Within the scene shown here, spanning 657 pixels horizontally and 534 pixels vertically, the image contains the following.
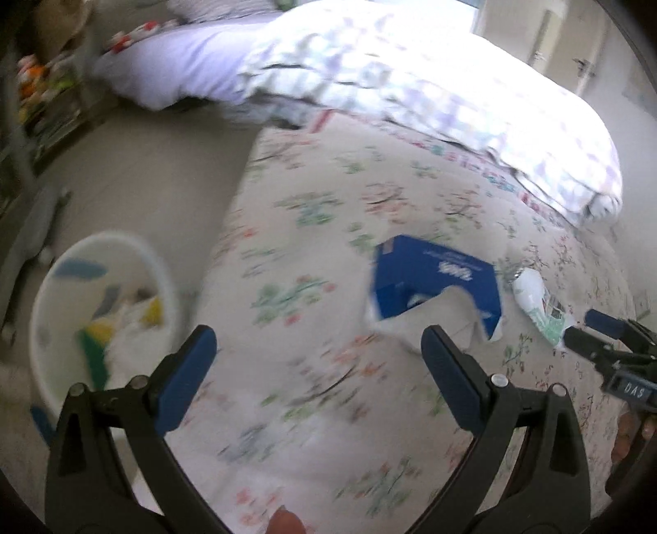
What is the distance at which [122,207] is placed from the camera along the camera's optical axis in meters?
0.57

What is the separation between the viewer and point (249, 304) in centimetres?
16.0

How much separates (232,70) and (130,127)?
0.81 metres

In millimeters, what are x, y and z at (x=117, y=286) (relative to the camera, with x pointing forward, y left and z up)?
(236, 246, -34)

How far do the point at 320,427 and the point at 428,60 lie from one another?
423mm

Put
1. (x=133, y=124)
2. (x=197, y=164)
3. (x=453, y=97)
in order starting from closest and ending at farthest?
(x=453, y=97)
(x=197, y=164)
(x=133, y=124)

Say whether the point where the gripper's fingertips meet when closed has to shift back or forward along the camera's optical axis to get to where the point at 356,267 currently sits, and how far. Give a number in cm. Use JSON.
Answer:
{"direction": "forward", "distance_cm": 5.4}

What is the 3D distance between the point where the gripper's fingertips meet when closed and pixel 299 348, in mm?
30

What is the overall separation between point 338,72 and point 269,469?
430 millimetres

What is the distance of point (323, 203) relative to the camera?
213 mm

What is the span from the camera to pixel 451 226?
219 millimetres

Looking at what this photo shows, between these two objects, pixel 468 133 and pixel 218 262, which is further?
pixel 468 133

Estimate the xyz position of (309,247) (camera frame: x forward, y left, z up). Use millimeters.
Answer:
(189, 7, 8)

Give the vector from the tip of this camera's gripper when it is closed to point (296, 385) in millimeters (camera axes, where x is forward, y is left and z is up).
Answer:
(6, 13, -41)

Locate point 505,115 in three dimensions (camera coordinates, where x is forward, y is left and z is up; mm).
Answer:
(216, -237, 182)

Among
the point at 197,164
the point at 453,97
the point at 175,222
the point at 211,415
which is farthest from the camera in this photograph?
the point at 197,164

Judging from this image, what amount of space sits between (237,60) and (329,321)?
569mm

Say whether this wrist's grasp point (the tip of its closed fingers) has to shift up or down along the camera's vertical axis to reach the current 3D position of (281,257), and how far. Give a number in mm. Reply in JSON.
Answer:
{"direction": "up", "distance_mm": 35}

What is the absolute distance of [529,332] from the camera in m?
0.17

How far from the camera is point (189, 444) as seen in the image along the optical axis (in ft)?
0.35

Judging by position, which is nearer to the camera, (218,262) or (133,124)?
(218,262)

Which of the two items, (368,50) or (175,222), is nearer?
(368,50)

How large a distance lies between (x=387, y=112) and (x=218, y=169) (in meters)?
0.56

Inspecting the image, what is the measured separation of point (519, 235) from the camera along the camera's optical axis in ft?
0.76

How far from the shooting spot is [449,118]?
0.25 m

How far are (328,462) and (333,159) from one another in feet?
0.84

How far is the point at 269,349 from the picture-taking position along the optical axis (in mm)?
146
